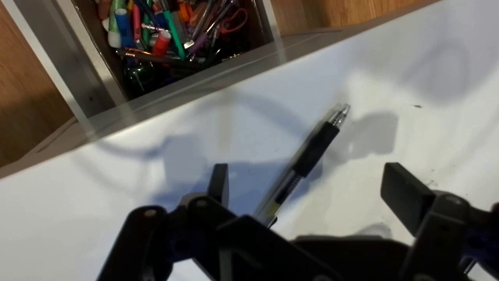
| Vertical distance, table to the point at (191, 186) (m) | 0.000 |
